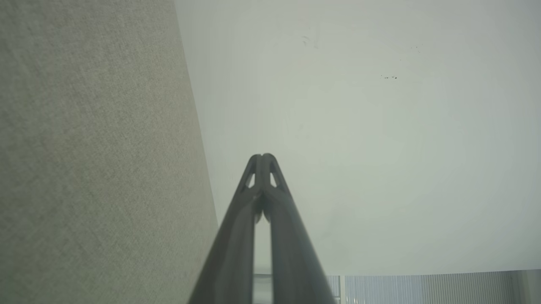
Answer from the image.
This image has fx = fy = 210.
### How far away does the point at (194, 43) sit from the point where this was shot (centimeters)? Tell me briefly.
Close to 48.9cm.

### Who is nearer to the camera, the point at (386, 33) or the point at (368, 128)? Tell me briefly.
It looks like the point at (386, 33) is nearer.

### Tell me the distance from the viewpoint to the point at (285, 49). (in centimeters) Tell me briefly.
About 49.0cm.

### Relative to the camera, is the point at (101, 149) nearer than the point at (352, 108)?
yes

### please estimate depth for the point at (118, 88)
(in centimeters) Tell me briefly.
The depth is 18.3cm.

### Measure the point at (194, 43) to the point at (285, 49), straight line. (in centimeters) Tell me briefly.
Roughly 21.7cm.

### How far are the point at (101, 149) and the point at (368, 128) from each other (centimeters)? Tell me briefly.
~56.5cm

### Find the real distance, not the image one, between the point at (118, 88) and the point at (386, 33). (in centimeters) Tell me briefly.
Roughly 52.9cm.

